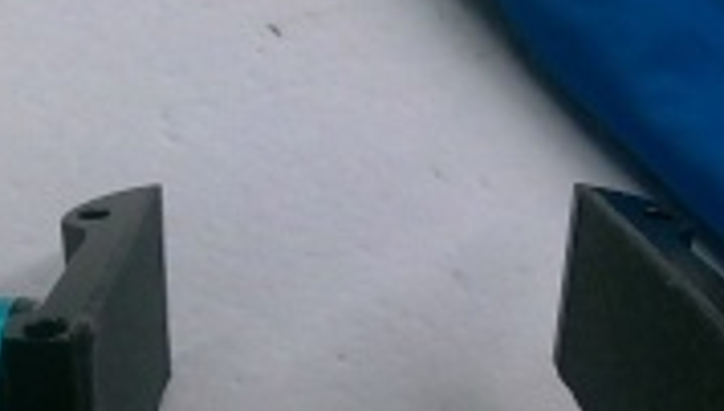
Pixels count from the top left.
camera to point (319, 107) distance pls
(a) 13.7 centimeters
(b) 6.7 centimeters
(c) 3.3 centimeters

a

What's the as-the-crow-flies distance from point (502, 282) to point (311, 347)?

3.1 centimeters

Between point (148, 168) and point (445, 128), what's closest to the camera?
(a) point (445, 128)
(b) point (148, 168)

b

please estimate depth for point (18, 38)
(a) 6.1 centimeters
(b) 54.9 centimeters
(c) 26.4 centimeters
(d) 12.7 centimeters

d

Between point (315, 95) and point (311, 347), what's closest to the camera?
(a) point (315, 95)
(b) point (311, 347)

b

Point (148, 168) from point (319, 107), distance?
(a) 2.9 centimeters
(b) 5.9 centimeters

a

